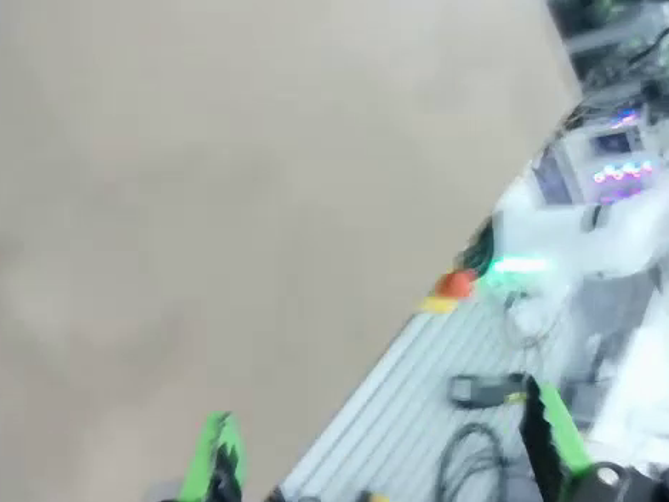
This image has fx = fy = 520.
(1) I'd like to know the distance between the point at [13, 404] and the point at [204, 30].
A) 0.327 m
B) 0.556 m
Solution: A)
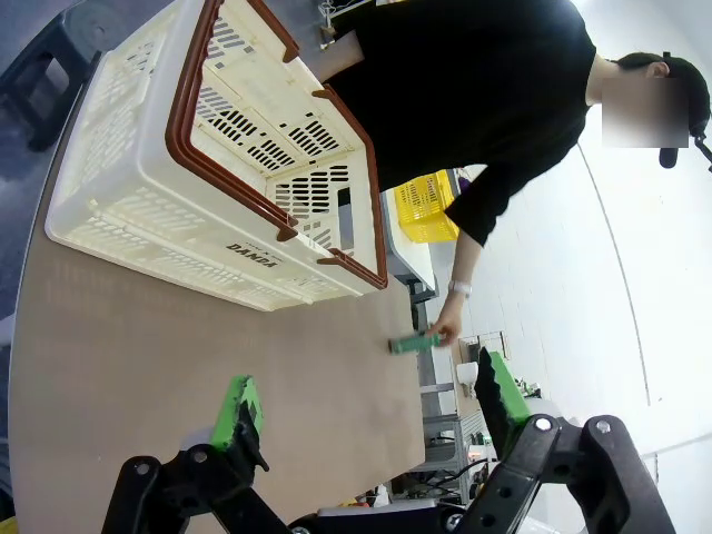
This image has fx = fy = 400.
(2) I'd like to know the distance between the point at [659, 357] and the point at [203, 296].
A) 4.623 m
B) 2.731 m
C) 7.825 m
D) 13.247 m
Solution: A)
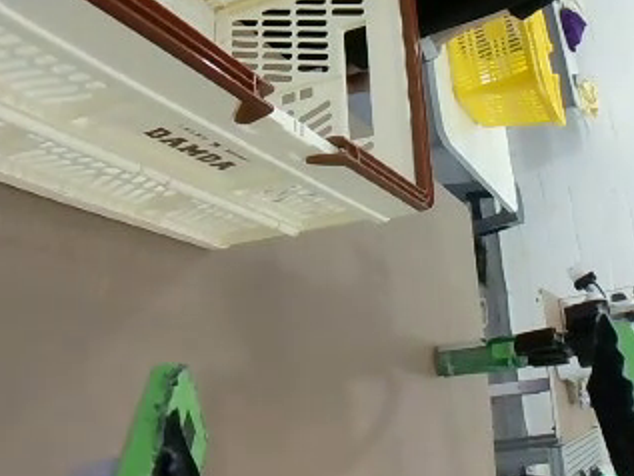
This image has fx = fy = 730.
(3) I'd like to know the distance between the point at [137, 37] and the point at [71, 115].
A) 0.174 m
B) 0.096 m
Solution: B)
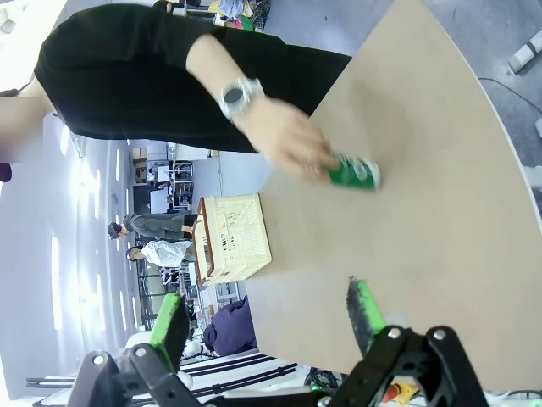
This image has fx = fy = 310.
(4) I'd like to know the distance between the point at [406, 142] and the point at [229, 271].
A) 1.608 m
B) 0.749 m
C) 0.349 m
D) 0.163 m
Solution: B)
